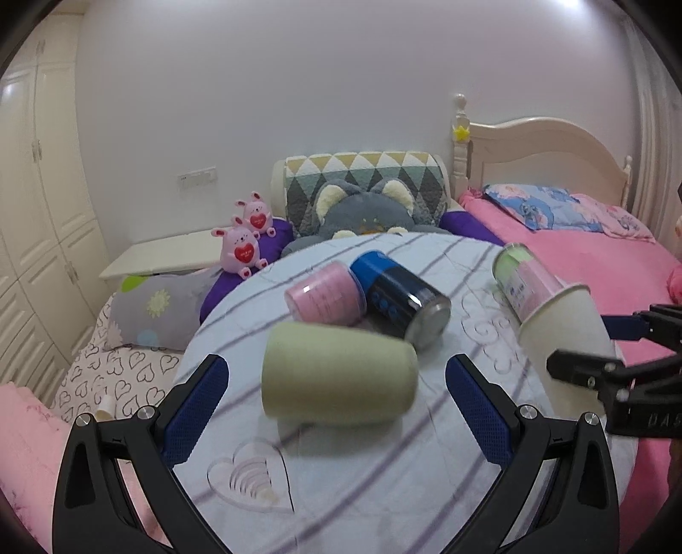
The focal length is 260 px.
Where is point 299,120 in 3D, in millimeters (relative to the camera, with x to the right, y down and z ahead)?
(-164, -721, 1021)

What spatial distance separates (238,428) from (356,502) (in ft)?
0.370

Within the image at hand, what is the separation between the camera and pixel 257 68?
86.3cm

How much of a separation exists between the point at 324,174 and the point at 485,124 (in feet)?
2.790

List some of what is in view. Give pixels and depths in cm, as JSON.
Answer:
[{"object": "dark blue can", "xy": [401, 299], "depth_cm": 23.8}, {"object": "cream cylinder", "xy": [338, 375], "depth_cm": 16.2}, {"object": "pink container", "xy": [325, 295], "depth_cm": 26.1}, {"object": "round table", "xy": [384, 489], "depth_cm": 13.8}, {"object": "quilt", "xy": [341, 489], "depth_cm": 14.0}]

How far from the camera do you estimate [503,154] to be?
1018mm

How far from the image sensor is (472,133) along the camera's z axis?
96.8 centimetres

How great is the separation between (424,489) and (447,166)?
4.252 feet

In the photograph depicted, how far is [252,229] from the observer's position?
862mm

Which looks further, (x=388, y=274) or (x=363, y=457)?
(x=388, y=274)

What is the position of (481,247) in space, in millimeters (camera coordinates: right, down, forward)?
(260, -58, 414)

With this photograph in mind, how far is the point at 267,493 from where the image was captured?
0.137 metres

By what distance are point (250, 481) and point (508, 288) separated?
33.5cm

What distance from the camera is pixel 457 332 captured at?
0.864ft

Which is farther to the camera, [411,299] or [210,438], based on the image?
[411,299]

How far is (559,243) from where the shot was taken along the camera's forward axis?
2.350ft

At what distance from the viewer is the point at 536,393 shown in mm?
178
